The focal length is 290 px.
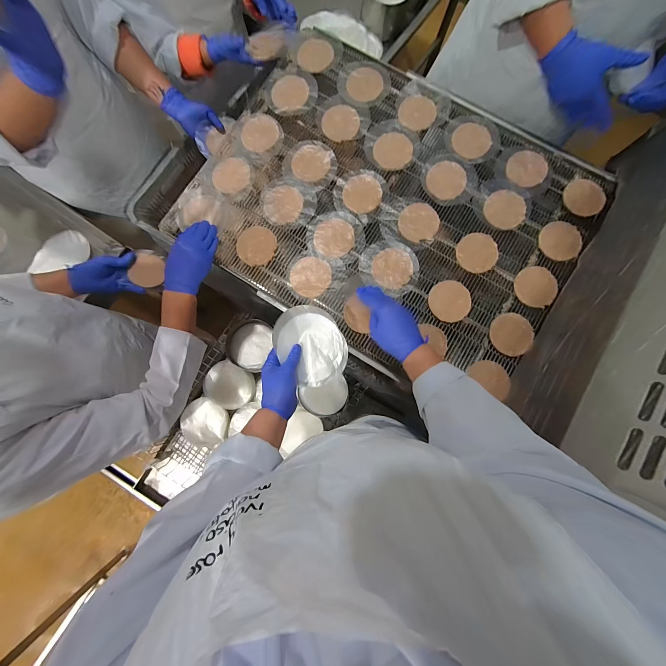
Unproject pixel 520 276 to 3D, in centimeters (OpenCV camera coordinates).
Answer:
(38.8, -11.7, 59.5)

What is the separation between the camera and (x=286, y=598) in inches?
5.11

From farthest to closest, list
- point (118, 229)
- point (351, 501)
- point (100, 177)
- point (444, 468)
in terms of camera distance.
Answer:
point (118, 229), point (100, 177), point (444, 468), point (351, 501)

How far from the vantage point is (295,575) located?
0.475 ft

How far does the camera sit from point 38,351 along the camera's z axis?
1.443 ft

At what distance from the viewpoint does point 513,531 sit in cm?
17.8

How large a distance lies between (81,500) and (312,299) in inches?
68.20

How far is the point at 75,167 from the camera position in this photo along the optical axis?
0.732 metres

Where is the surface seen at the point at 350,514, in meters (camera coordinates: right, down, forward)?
(0.012, 0.123, 0.195)

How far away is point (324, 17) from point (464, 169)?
80.9 centimetres

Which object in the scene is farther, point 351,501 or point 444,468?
point 444,468

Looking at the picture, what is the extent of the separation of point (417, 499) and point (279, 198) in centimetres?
61.8

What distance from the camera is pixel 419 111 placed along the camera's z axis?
2.113 ft

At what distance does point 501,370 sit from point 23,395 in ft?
2.563

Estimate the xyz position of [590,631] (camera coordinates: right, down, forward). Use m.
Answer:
(0.118, 0.137, 0.132)

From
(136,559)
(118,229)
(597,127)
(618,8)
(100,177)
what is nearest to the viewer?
(136,559)

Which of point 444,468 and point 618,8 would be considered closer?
point 444,468

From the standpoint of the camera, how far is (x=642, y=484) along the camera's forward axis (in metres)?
0.297

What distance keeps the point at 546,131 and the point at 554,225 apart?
0.310 meters

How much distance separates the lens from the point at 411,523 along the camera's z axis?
0.618 ft

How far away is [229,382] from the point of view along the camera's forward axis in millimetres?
844

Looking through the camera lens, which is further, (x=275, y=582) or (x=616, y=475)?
(x=616, y=475)

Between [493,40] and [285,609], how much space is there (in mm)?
1008
